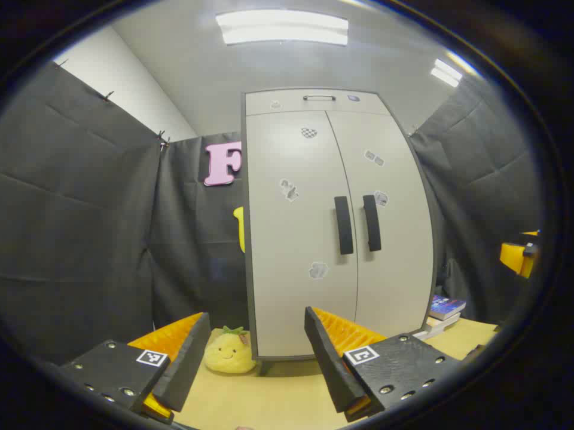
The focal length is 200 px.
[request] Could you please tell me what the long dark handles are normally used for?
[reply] Pulling doors open
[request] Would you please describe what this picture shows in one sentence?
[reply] A robot gripper's two jaws reach toward a pale double-door cabinet with stickers on it, standing on a light wooden surface in front of dark curtains, with a smiling yellow plush beside it.
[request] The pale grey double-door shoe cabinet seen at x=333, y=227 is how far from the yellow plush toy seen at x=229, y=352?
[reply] 20.4 inches
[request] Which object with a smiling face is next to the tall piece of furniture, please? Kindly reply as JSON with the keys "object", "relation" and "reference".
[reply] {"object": "yellow plush toy", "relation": "next to", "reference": "cabinet"}
